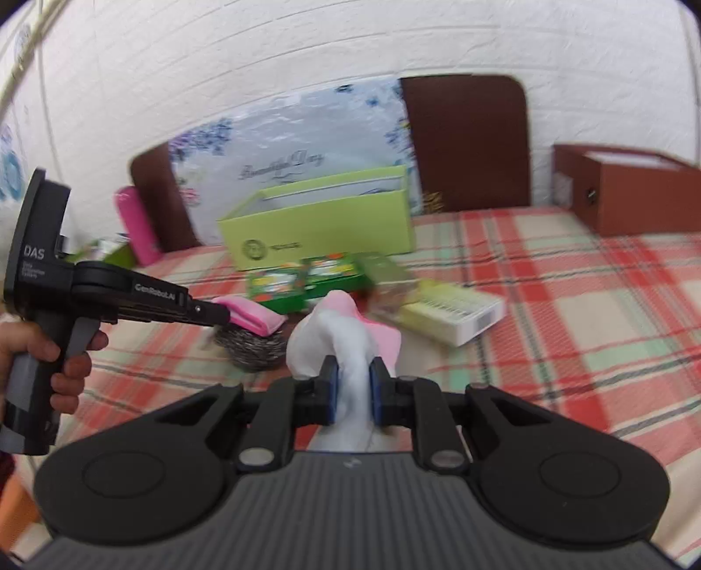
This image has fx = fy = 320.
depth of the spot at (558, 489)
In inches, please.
approximately 1.6 in
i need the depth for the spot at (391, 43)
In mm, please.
approximately 441 mm
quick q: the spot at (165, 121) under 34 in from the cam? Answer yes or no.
yes
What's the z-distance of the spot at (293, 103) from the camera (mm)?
approximately 505 mm
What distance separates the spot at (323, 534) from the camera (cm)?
approximately 3.8 cm
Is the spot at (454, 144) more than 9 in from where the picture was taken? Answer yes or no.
yes
